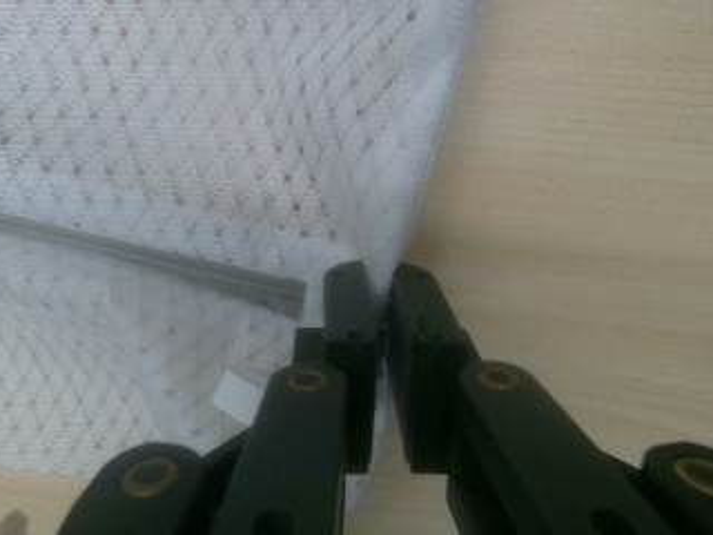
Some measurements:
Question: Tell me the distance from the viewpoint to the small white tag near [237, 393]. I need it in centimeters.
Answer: 13.9 centimeters

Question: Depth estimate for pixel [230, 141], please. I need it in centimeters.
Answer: 11.7 centimeters

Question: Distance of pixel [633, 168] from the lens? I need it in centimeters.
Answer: 13.0 centimeters

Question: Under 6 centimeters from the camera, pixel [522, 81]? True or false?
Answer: false

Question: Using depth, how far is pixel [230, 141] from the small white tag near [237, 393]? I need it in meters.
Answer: 0.071 meters

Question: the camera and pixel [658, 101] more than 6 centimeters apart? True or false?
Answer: true

